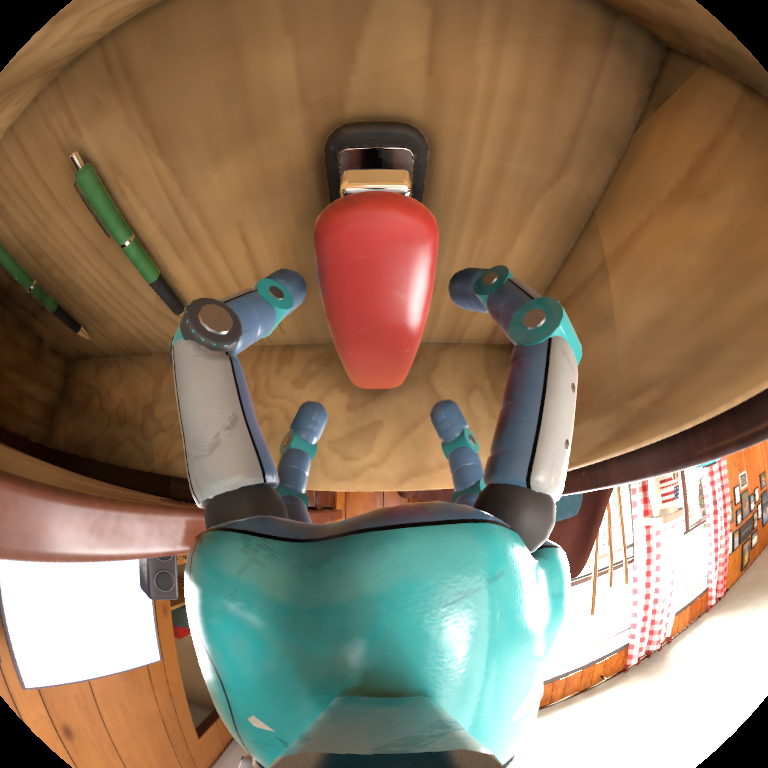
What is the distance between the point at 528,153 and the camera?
8.2cm

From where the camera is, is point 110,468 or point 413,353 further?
point 110,468

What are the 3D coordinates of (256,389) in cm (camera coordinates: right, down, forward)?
(-9.2, 0.4, 20.2)

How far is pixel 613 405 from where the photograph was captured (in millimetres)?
104

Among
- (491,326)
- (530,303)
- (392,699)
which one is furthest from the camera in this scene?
(491,326)

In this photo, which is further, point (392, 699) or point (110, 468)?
point (110, 468)

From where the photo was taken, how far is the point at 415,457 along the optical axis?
185 mm

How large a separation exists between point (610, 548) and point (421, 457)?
6.326ft

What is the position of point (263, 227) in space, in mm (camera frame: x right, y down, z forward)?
(-56, -73, 118)

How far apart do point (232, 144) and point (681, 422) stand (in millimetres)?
190

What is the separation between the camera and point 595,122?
61mm

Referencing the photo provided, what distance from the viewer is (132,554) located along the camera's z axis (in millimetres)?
79

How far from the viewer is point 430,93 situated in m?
0.065

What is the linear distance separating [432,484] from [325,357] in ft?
0.377

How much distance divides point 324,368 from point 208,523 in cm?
17.2

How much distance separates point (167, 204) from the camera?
0.308 feet

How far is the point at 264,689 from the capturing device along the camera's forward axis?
0.022 metres

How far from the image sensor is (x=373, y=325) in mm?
96

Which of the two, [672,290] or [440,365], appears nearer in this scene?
[672,290]

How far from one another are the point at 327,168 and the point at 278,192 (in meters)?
0.027

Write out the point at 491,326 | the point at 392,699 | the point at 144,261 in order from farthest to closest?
the point at 491,326, the point at 144,261, the point at 392,699

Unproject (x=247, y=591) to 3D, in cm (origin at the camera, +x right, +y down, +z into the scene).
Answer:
(-1.8, 2.7, 2.9)

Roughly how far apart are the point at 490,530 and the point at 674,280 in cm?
10.8
